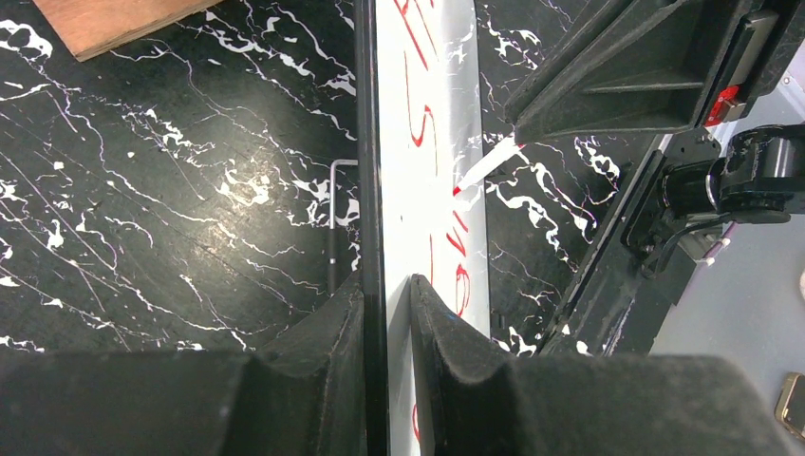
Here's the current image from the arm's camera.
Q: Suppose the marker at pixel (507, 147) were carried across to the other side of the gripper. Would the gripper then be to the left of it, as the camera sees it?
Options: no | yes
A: no
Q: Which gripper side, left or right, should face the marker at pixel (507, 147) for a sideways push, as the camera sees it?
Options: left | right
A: right
